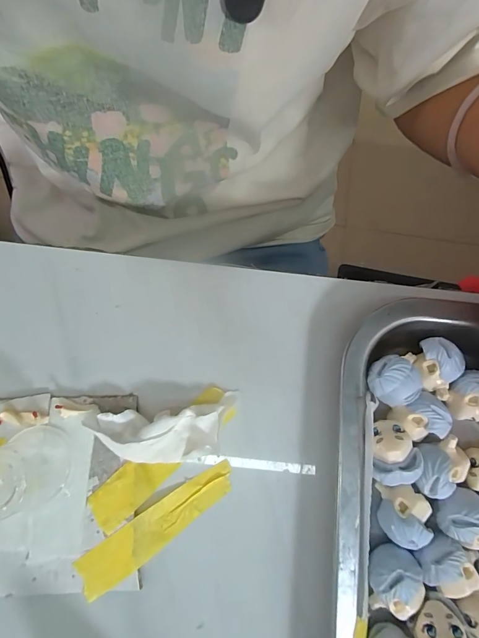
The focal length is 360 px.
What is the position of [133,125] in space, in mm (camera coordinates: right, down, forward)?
(-69, -126, 233)

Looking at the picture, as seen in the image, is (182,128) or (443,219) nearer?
(182,128)

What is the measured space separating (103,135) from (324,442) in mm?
226

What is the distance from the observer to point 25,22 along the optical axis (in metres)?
0.172

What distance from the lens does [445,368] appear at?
17.1cm

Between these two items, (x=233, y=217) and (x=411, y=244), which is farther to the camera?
(x=411, y=244)

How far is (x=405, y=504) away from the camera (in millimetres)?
162

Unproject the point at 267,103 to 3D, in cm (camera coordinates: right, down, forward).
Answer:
(1.7, -12.7, 21.0)

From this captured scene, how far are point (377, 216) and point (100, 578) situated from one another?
137.7cm

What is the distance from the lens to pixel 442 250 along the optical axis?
1.167 meters

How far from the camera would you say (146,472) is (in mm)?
175

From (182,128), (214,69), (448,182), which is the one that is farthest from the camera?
(448,182)

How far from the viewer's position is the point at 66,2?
0.544 ft

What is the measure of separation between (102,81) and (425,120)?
0.708 ft

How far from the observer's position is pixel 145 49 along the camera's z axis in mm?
183

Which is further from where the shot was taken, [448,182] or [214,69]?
[448,182]

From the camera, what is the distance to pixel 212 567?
172 millimetres

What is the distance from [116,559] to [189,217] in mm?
230

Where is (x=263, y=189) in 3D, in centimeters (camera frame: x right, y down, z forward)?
(2.1, -10.9, 30.0)

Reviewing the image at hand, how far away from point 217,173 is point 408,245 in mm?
1155

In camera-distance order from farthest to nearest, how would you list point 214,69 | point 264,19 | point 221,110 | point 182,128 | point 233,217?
point 233,217
point 182,128
point 221,110
point 214,69
point 264,19

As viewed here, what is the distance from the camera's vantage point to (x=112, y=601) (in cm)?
16.6

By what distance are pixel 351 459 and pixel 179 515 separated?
88mm
